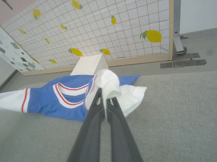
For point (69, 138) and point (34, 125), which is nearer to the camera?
point (69, 138)

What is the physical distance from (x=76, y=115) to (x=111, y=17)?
1.940 feet

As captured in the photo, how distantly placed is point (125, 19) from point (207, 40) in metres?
0.572

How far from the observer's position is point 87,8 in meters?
0.627

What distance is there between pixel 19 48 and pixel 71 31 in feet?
2.239

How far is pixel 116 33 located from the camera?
70.6 centimetres

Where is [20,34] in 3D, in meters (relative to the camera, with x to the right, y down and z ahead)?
(-0.748, -0.405, 0.890)

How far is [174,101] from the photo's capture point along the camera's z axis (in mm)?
226

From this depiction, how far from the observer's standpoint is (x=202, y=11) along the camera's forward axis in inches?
25.85

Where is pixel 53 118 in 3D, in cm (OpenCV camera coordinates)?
(-15.1, 10.4, 29.7)

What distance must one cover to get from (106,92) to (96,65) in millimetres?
713

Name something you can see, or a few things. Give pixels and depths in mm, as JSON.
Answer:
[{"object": "white box", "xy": [89, 65], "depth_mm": 825}]

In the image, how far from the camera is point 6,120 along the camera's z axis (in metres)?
0.372

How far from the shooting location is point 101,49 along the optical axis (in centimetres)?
83.2

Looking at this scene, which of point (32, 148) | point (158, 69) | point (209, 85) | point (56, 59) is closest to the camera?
point (209, 85)

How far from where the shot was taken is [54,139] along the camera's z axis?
0.253 m

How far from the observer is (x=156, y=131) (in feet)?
0.650

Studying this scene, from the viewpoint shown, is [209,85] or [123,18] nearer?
[209,85]
